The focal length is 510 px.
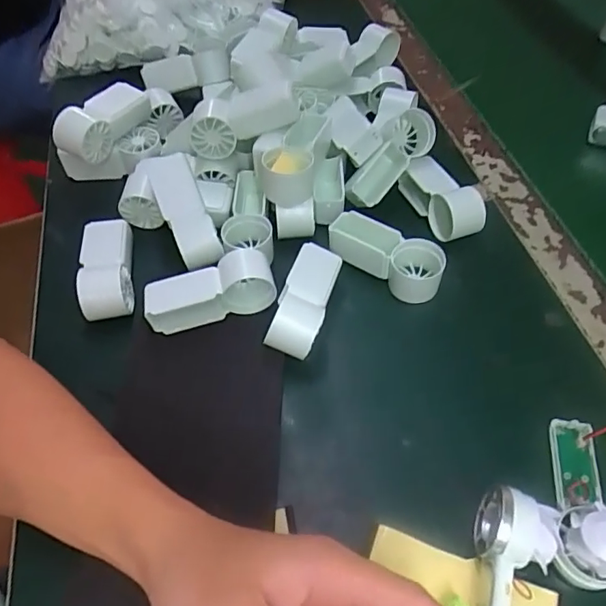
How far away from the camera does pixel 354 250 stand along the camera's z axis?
0.40 m

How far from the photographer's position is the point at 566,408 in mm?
339

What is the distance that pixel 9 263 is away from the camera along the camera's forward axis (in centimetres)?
93.4

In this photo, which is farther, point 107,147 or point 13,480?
point 107,147

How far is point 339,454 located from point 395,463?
0.04 meters

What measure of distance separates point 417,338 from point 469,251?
10.3 centimetres

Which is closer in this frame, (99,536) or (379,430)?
(99,536)

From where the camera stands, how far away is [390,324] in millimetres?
388

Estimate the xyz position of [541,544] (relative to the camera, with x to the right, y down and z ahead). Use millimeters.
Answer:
(125, 127, 267)

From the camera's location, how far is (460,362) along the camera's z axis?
1.200 ft

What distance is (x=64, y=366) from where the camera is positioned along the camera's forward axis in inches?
14.57

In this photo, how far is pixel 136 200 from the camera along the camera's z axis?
42.7cm

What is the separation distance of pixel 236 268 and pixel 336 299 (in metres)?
0.08

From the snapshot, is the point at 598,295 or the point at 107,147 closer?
the point at 598,295

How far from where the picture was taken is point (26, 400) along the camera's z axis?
292 millimetres

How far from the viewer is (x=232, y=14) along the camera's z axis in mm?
655

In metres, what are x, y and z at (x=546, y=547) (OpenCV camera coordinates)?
(0.128, 0.129, 0.268)

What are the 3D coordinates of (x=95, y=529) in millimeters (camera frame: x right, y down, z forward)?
(-104, 113, 256)

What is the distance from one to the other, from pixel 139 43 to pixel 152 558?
1.689 ft

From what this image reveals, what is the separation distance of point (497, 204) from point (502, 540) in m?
0.30

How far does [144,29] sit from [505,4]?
0.57 meters

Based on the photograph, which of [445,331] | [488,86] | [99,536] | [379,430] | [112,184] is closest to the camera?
[99,536]

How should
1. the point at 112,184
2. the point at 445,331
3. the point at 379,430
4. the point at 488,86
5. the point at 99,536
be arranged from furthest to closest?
the point at 488,86, the point at 112,184, the point at 445,331, the point at 379,430, the point at 99,536
